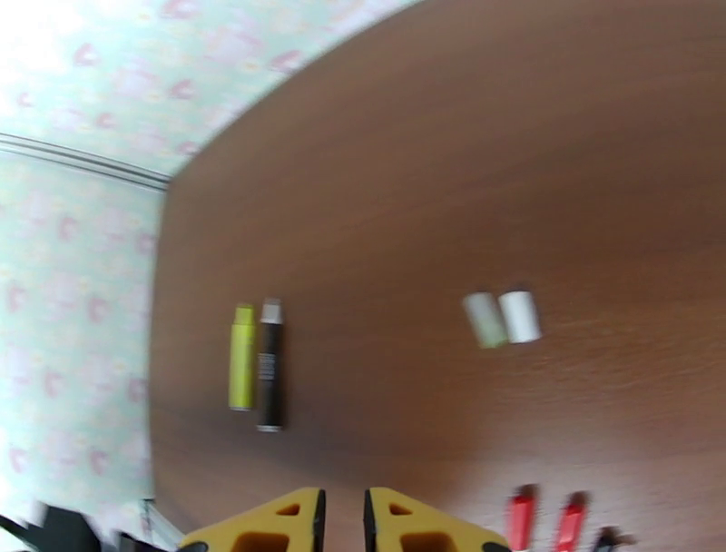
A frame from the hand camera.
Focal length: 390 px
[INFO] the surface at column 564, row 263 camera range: 22.3 cm
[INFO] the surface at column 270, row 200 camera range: 44.6 cm
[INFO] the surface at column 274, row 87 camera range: 50.0 cm
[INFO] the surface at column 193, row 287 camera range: 55.7 cm
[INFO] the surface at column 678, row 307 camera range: 16.7 cm
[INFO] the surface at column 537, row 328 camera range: 23.1 cm
